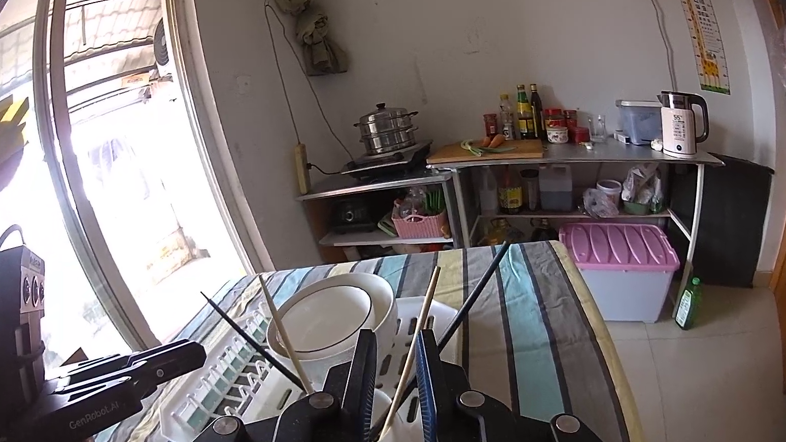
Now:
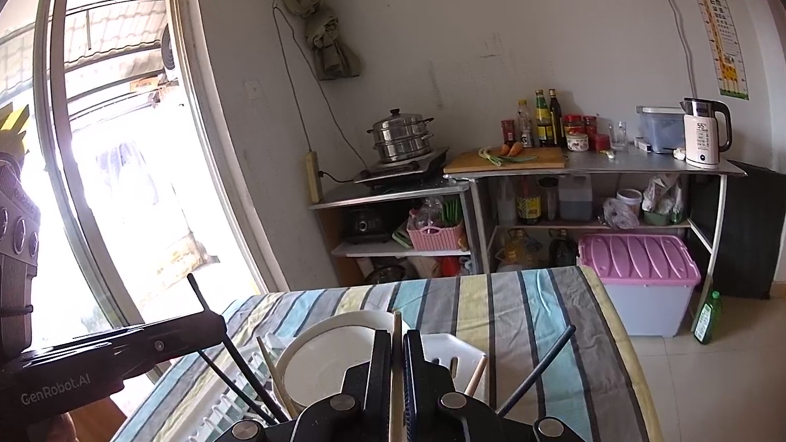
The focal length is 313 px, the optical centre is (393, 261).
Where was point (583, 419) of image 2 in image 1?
[549, 367]
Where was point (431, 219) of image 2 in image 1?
[415, 208]
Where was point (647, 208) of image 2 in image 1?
[626, 198]
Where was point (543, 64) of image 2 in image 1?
[525, 60]
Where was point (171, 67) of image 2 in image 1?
[163, 62]
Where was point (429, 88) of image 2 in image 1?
[414, 83]
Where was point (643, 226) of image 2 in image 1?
[622, 215]
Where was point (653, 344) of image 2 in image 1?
[634, 329]
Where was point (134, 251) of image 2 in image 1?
[125, 246]
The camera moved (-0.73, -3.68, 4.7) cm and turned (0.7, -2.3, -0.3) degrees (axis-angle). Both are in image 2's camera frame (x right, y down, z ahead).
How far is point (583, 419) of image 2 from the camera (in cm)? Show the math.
In image 1: (549, 367)
Lens distortion: too large to triangulate
Depth by eye ≈ 23.2 cm
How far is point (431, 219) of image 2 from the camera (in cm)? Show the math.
In image 1: (415, 208)
Lens distortion: small
Without the rotation = (415, 208) rotated by (-0.7, 2.3, 0.3) degrees = (428, 212)
Disparity in y = 212 - 219 = -7 px, too small to triangulate
Depth by eye ≈ 121.6 cm
